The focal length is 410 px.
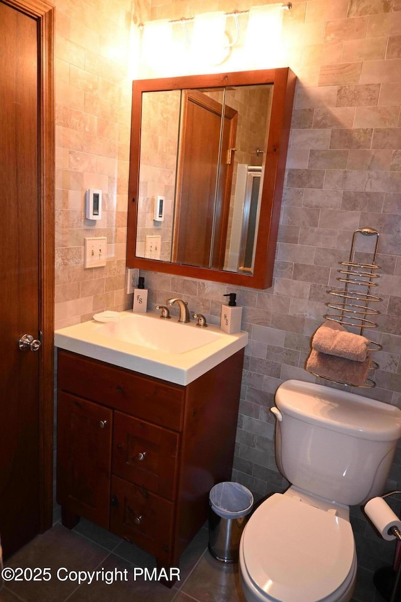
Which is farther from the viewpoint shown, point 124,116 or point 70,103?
point 124,116

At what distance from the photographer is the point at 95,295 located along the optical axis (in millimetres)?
1910

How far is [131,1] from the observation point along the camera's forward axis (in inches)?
72.2

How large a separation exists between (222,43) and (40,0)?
748 millimetres

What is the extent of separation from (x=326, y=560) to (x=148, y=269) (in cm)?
140

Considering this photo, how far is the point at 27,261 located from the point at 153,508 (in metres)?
1.06

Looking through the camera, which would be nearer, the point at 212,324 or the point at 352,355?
the point at 352,355

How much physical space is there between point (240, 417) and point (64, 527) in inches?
37.6

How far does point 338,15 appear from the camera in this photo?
1.56m

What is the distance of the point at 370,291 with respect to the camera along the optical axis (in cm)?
166

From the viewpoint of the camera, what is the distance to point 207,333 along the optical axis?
1875mm

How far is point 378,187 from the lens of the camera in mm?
1587

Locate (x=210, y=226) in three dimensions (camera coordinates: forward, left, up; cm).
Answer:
(190, -5, 34)

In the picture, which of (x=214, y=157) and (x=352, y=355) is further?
(x=214, y=157)

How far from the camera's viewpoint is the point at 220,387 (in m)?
1.74

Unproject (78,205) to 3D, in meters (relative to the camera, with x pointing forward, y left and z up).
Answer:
(1.71, 0.51, 0.40)

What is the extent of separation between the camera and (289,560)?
4.13ft

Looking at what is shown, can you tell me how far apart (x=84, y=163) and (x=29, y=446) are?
1196 millimetres

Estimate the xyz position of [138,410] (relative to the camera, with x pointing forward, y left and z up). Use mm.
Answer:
(1558, 237, -416)

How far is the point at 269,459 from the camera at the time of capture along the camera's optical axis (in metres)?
1.97

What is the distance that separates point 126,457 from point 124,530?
329mm
